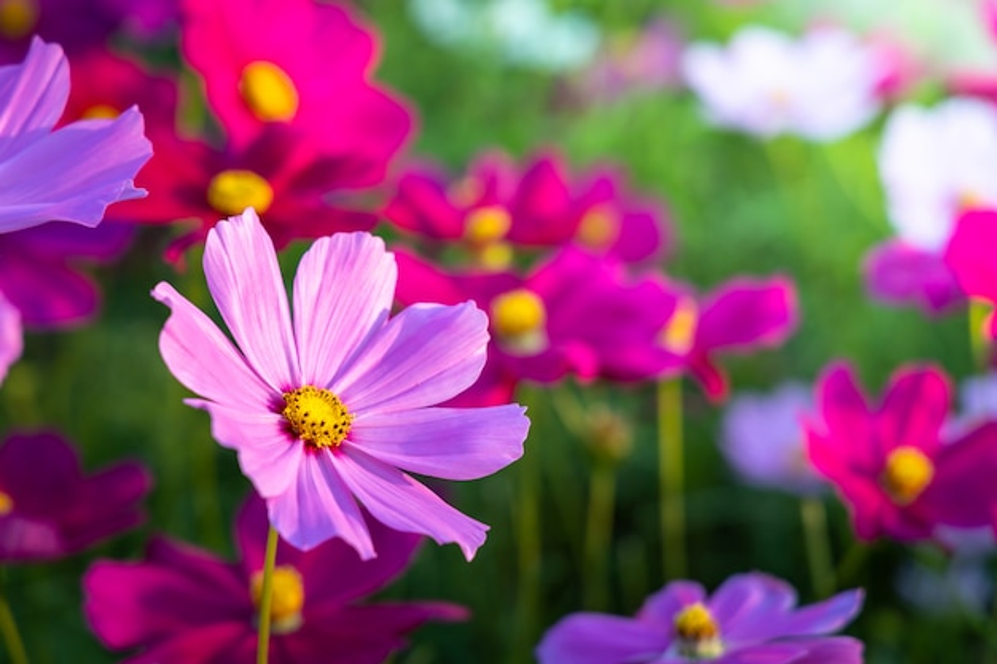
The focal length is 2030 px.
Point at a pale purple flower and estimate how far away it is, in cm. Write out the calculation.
Pixel: (338, 387)
Edge pixels: (204, 269), (484, 527)
Size in pixels = √((484 − 204)² + (527 − 269)²) = 381 px
Physical size ≈ 7.4 cm
Depth = focal length × physical size ÷ size in pixels = 2030 × 7.4 ÷ 381 = 39.4 cm
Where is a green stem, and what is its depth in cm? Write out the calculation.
Pixel: (671, 478)
Edge pixels: (669, 381), (674, 578)
Size in pixels = √((674 − 669)² + (578 − 381)²) = 197 px
Physical size ≈ 6.3 cm
Depth = focal length × physical size ÷ size in pixels = 2030 × 6.3 ÷ 197 = 64.9 cm
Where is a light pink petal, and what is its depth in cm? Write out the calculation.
Pixel: (252, 296)
Edge pixels: (228, 218), (284, 390)
Size in pixels = √((284 − 228)² + (390 − 218)²) = 181 px
Physical size ≈ 3.5 cm
Depth = focal length × physical size ÷ size in pixels = 2030 × 3.5 ÷ 181 = 39.3 cm
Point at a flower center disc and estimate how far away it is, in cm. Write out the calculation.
Pixel: (317, 416)
Edge pixels: (284, 395), (347, 435)
Size in pixels = √((347 − 284)² + (435 − 395)²) = 75 px
Physical size ≈ 1.4 cm
Depth = focal length × physical size ÷ size in pixels = 2030 × 1.4 ÷ 75 = 37.9 cm
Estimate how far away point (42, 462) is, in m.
0.485
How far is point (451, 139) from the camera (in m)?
0.994
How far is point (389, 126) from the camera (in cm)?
51.0
